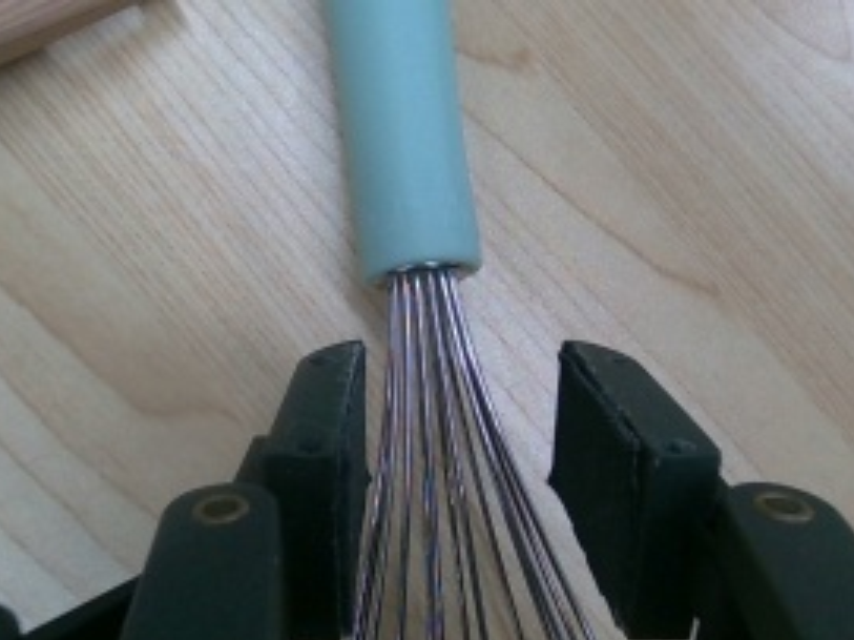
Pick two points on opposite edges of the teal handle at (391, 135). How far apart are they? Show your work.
Actual size ≈ 2.1 cm
Endpoints: (344, 142), (460, 127)
Apparent size = √((460 − 344)² + (142 − 127)²) = 117 px
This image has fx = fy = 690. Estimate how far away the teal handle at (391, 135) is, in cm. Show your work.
Distance from the camera = focal length × actual size ÷ apparent size = 690 × 2.1 ÷ 117 = 12.4 cm
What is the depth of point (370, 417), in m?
0.13
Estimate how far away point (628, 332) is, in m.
0.15
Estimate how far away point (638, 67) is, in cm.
14.9
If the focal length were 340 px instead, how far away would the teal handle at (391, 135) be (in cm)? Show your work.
Distance from the camera = focal length × actual size ÷ apparent size = 340 × 2.1 ÷ 117 = 6.1 cm
